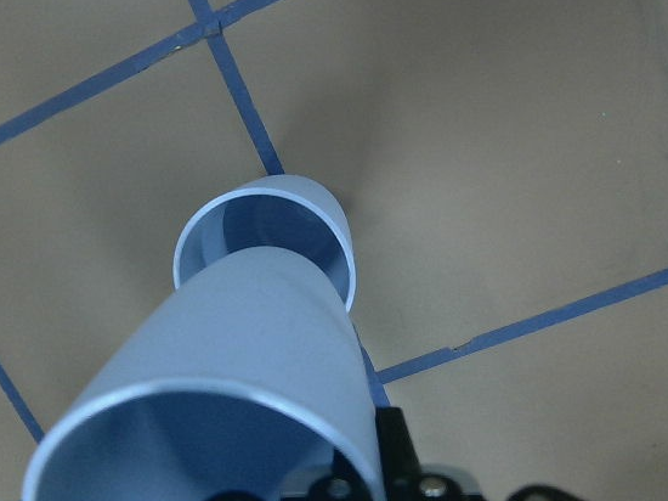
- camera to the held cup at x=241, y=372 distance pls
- approximately 12 centimeters
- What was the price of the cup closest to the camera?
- Can't tell from the photo.
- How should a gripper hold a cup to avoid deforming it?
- Grip its wall gently, without squeezing hard.
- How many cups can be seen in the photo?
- There are two cups.
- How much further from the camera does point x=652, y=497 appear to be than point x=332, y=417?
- approximately 26 centimeters
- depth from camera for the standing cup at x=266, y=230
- approximately 33 centimeters
